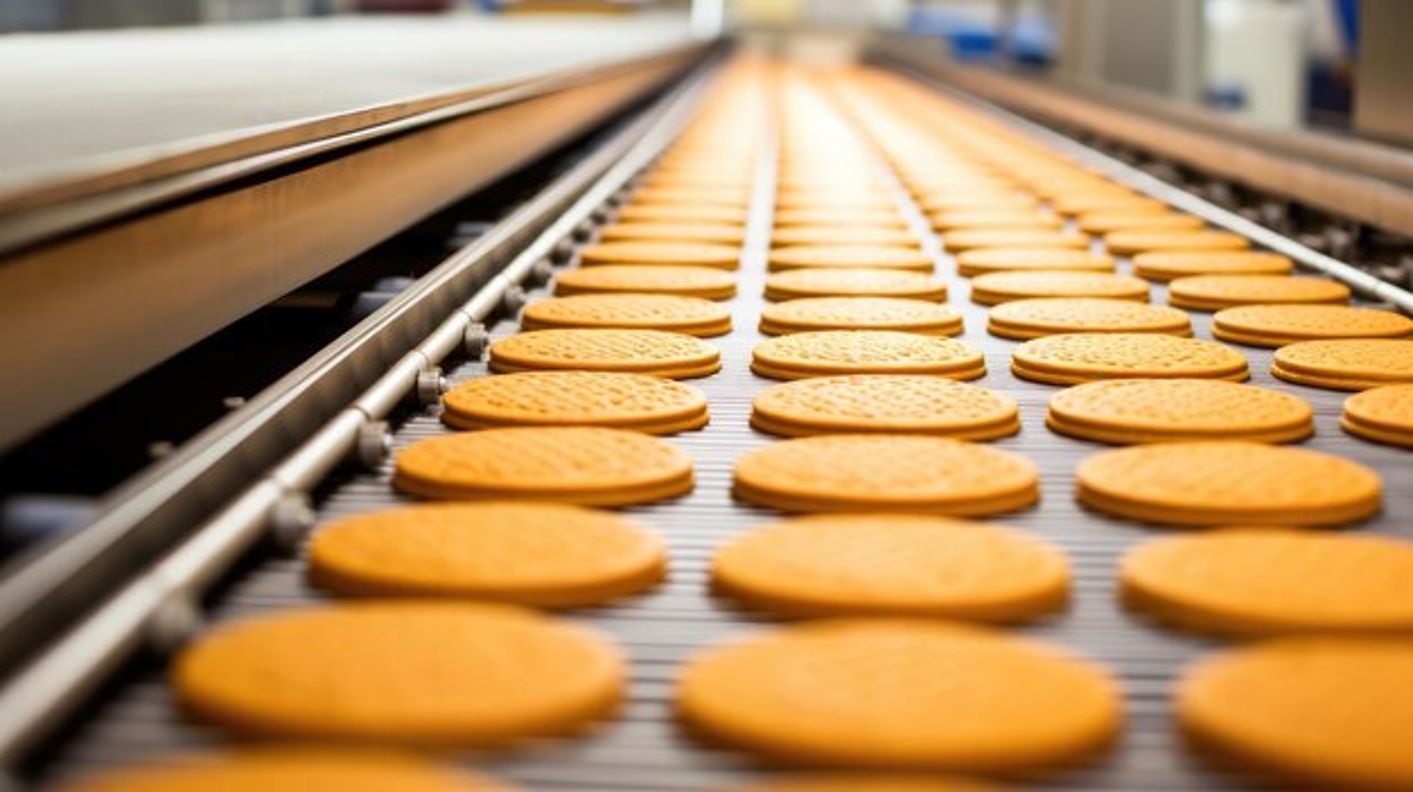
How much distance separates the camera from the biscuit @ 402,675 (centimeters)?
Approx. 35.5 centimeters.
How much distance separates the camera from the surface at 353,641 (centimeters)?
Approx. 36.8 centimeters.
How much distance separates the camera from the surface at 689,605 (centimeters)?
Approx. 41.2 centimeters.
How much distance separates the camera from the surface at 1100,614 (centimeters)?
Approx. 40.9 centimeters.
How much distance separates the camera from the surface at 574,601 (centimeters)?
Approx. 40.4 centimeters.
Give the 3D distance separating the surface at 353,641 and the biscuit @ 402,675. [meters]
Approx. 0.017 meters.
